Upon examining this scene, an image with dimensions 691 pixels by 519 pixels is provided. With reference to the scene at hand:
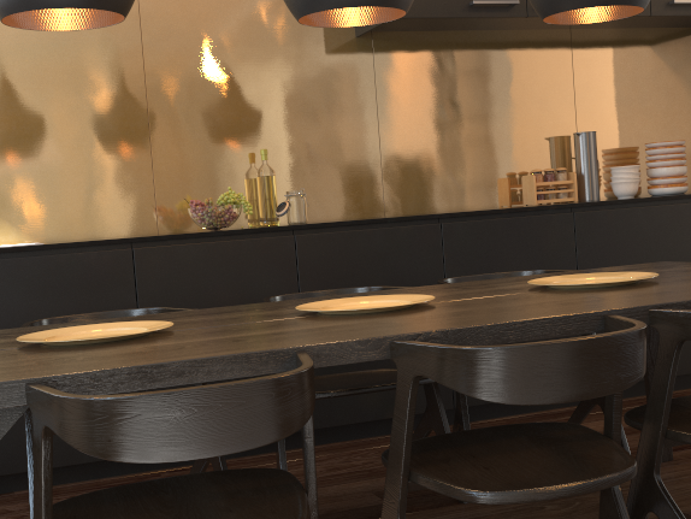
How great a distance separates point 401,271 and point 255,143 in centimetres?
100

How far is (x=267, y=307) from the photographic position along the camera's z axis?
296 centimetres

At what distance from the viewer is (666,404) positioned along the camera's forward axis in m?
2.28

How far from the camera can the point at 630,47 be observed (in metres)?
5.47

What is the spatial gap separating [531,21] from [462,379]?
3.44 metres

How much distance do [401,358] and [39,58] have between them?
3.02m

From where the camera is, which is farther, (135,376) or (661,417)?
(661,417)

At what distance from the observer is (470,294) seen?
2889 millimetres

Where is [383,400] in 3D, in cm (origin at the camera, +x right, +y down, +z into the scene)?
(15, 57, 432)

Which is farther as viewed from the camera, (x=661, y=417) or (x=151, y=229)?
(x=151, y=229)

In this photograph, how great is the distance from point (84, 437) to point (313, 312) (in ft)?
3.54

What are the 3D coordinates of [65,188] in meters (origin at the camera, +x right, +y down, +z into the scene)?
(-1.19, -0.30, 4.58)

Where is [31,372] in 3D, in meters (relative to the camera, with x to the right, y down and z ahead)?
(-0.57, 0.21, 1.96)

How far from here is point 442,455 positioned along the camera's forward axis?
223 centimetres

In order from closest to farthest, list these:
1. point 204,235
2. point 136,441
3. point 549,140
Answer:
point 136,441 → point 204,235 → point 549,140

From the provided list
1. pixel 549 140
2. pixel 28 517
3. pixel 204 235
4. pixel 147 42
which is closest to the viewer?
pixel 28 517

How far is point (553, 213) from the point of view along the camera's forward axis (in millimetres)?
4573

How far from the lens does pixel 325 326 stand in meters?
2.35

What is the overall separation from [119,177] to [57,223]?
1.08ft

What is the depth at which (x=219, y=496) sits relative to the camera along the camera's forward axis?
2.05m

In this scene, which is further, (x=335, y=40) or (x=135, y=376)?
(x=335, y=40)

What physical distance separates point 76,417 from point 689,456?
2542 millimetres

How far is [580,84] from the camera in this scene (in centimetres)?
538
